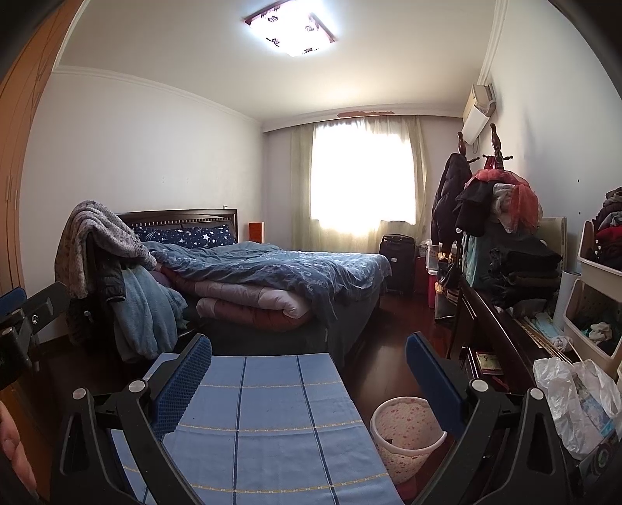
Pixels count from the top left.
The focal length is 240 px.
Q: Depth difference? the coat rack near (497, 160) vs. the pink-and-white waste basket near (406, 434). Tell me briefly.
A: Approximately 0.58 metres.
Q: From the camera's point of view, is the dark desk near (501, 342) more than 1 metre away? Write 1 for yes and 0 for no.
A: 0
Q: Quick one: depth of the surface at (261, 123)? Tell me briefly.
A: Roughly 3.57 metres from the viewpoint.
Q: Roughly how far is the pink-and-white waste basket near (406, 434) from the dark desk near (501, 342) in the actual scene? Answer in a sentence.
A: My estimate is 0.44 metres.
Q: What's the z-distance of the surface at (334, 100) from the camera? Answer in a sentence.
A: Its depth is about 2.72 metres.
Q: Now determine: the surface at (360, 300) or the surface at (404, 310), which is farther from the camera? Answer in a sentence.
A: That's the surface at (404, 310).
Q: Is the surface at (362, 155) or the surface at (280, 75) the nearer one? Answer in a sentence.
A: That's the surface at (280, 75).
